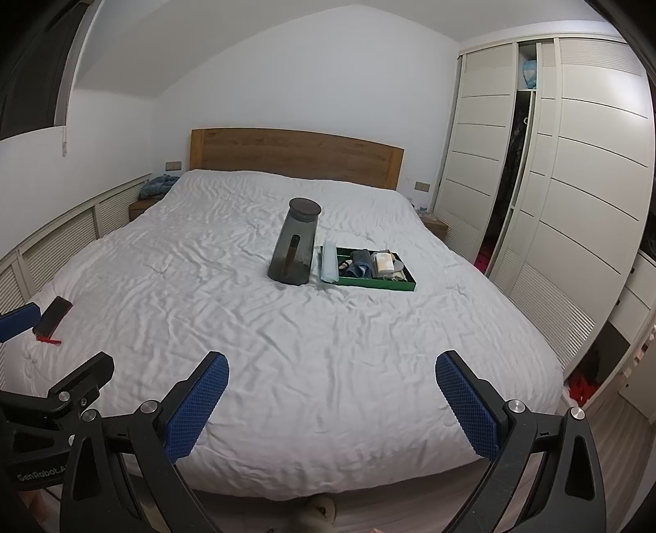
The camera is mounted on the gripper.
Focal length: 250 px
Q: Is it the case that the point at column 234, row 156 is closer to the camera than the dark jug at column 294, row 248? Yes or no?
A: no
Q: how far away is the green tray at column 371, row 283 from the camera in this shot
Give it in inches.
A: approximately 28.2 inches
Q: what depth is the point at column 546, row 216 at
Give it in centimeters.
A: approximately 105.9 centimeters
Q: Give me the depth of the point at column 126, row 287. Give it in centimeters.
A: approximately 50.8 centimeters
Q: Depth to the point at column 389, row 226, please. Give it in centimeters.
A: approximately 126.2 centimeters
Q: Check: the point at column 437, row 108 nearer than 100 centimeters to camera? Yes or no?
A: no
